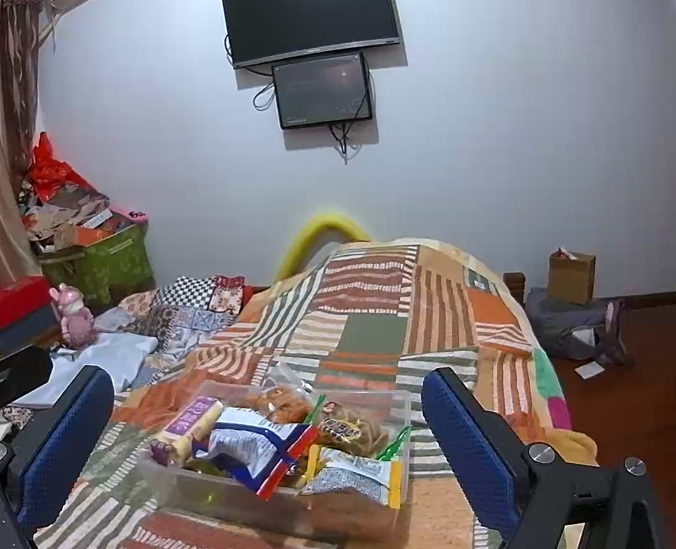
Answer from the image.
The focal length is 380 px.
From this vantage point, how far off is the spot at pixel (438, 143) (meters)?
I'd estimate 1.56 m.
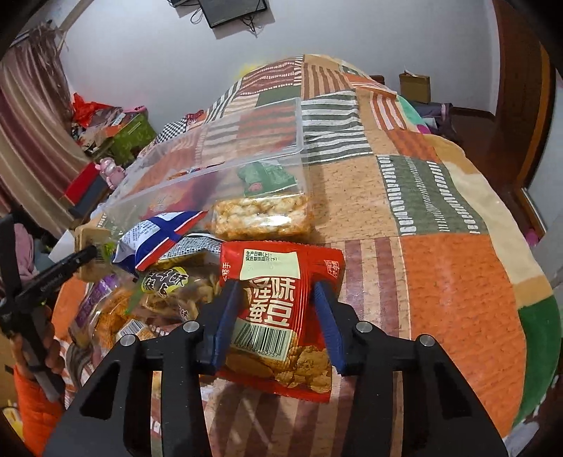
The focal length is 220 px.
From this vantage point, how far off is the spot at pixel (406, 257) (meters)?
I'd estimate 0.14 m.
